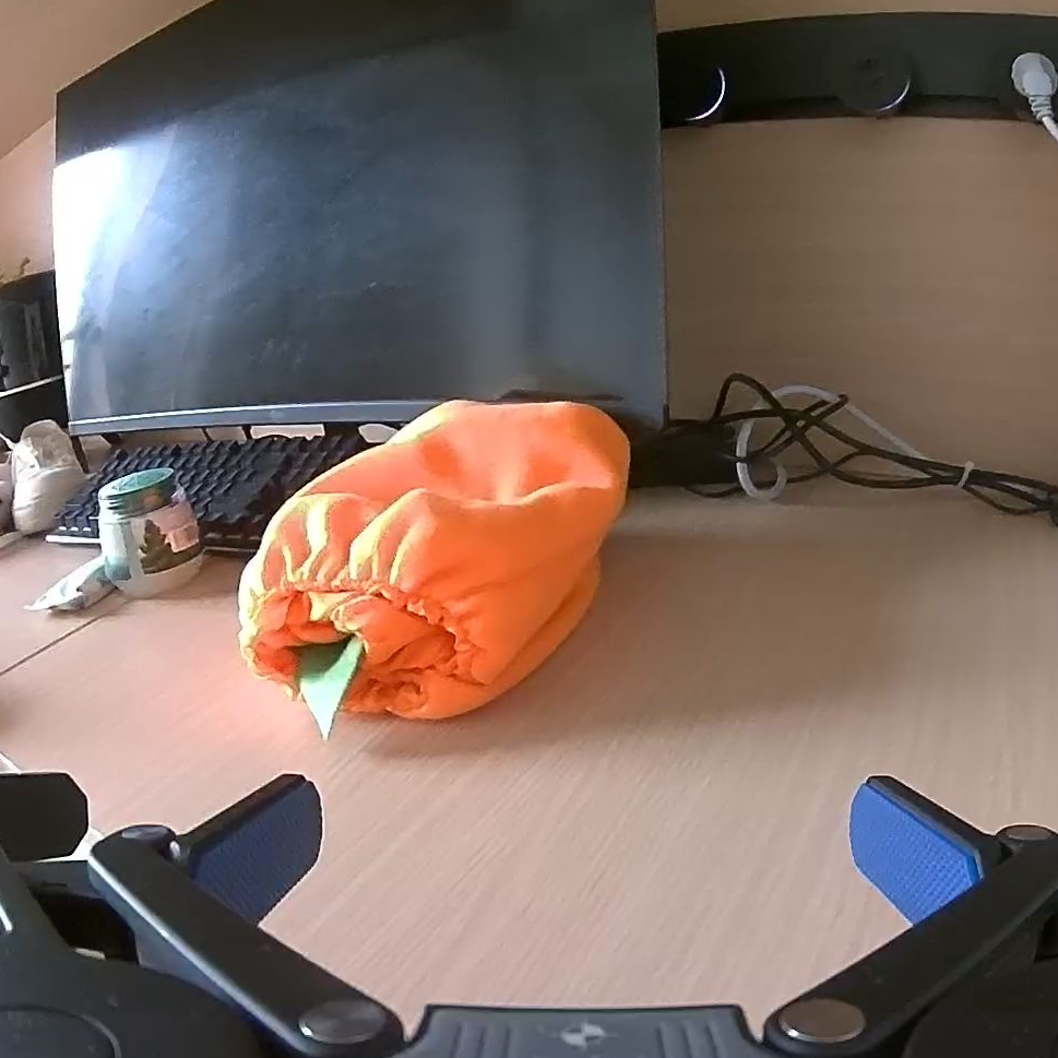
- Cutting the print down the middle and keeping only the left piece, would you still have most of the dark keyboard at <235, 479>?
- Yes.
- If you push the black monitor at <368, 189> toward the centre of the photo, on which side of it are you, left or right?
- Left.
